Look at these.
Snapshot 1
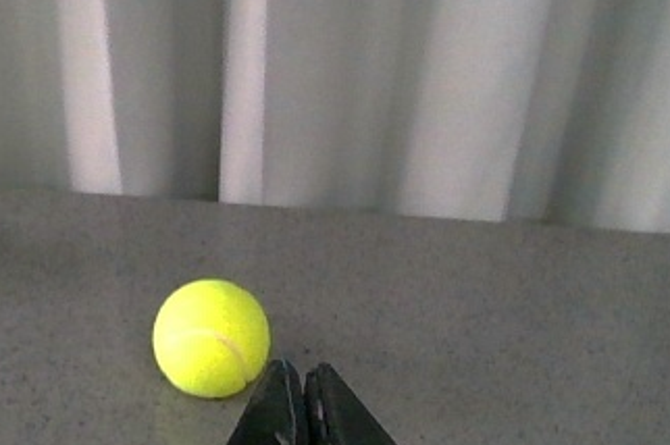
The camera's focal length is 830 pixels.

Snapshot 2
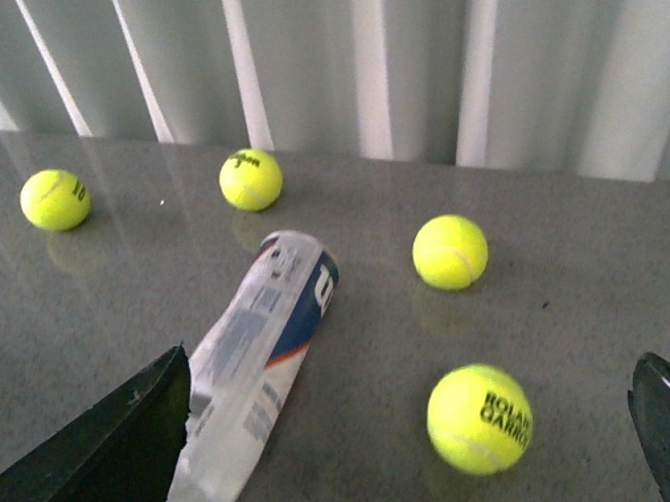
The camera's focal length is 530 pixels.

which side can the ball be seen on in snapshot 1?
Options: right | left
left
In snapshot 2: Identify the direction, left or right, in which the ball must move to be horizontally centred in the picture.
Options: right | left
left
